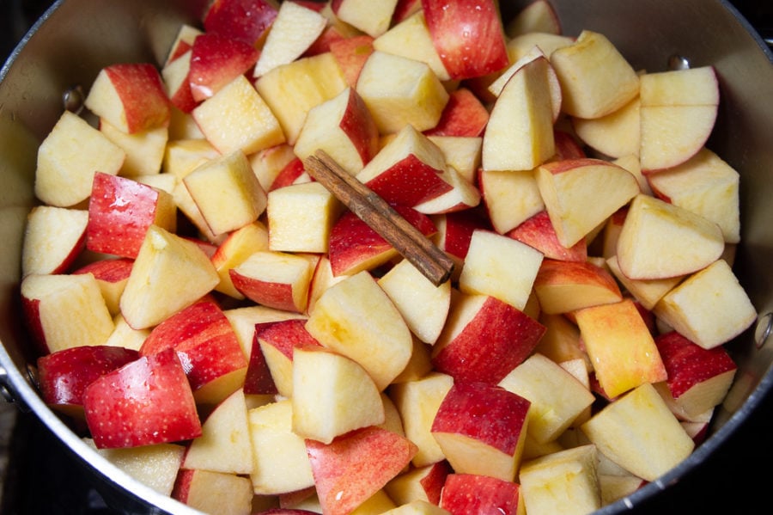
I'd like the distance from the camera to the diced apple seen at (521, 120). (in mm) 436 mm.
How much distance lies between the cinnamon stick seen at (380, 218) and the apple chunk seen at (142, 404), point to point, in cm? 11.1 cm.
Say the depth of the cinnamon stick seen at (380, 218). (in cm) 43.0 cm.
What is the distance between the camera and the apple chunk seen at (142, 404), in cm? 39.7 cm.
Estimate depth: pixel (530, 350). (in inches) 17.0 in.
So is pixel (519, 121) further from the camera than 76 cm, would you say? No.
